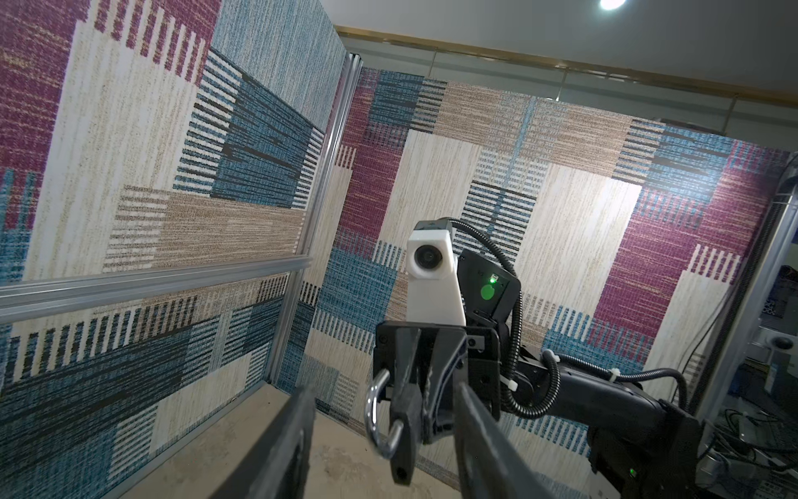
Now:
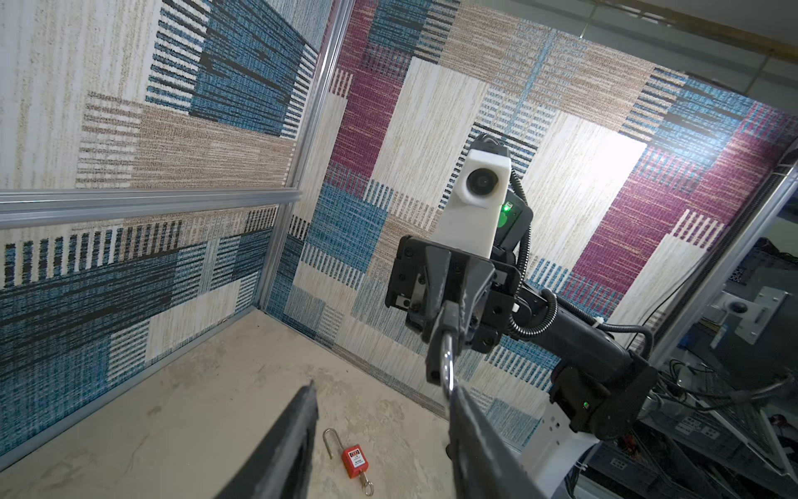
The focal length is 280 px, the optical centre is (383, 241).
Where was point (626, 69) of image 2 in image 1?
[607, 123]
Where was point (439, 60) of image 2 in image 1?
[433, 130]
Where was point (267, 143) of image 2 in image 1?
[279, 215]
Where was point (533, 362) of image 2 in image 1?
[570, 424]
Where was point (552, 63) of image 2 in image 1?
[537, 124]
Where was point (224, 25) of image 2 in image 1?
[244, 120]
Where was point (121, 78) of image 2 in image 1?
[154, 171]
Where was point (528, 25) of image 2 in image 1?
[510, 95]
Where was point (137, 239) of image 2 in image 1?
[153, 318]
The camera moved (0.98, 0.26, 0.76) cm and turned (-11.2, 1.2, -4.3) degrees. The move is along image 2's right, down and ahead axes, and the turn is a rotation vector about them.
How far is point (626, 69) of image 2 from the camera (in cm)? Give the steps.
Same point in image 1: (607, 123)
Lens distortion: small, but non-square pixels can throw off triangulation
Depth ≈ 59.4 cm
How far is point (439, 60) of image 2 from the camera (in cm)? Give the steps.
Same point in image 1: (433, 130)
Lens distortion: small, but non-square pixels can throw off triangulation
Depth ≈ 68.1 cm
